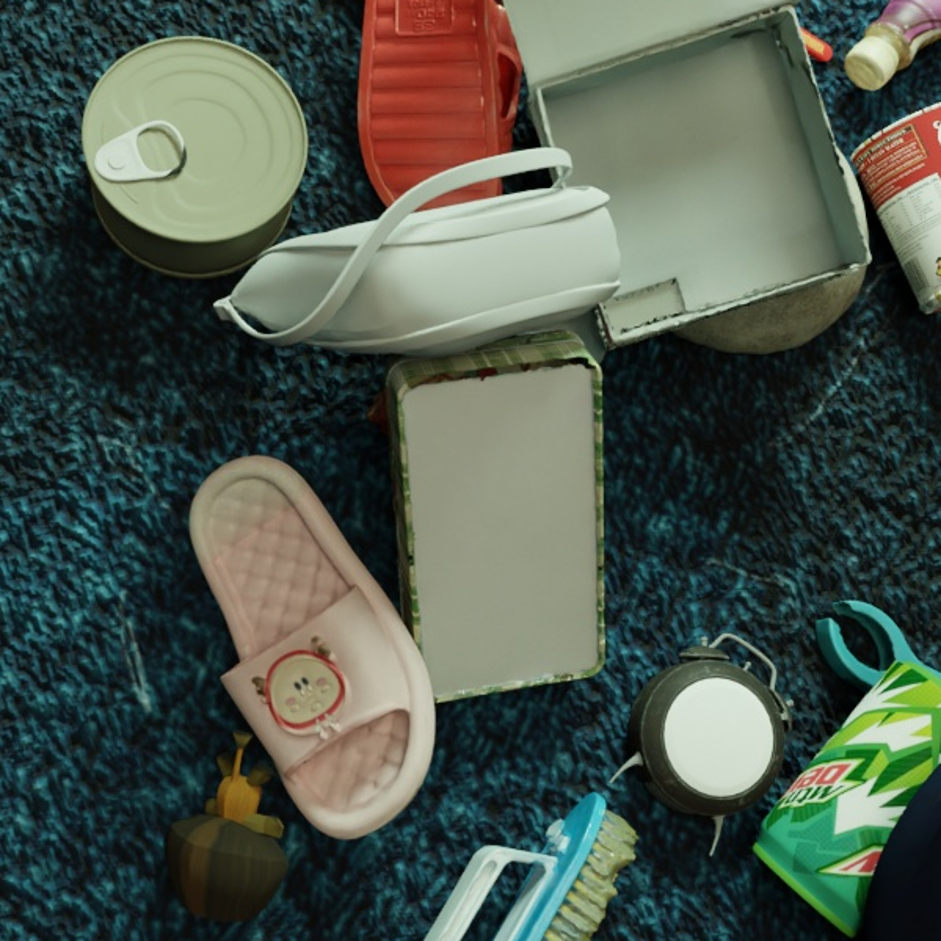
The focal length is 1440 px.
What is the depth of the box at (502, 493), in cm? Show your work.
Edge pixels: (481, 349), (530, 688)
True span ≈ 19.1 cm
Apparent span = sqrt((530 - 481)^2 + (688 - 349)^2) = 343 px
Distance = focal length * true span / apparent span = 1440 * 19.1 / 343 = 80.2 cm
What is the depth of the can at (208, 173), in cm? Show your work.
Edge pixels: (194, 37), (194, 278)
True span ≈ 14.5 cm
Apparent span = 278 - 37 = 241 px
Distance = focal length * true span / apparent span = 1440 * 14.5 / 241 = 86.6 cm
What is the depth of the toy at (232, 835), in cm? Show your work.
Edge pixels: (234, 734), (233, 922)
True span ≈ 10.2 cm
Apparent span = sqrt((234 - 233)^2 + (922 - 734)^2) = 188 px
Distance = focal length * true span / apparent span = 1440 * 10.2 / 188 = 78.1 cm
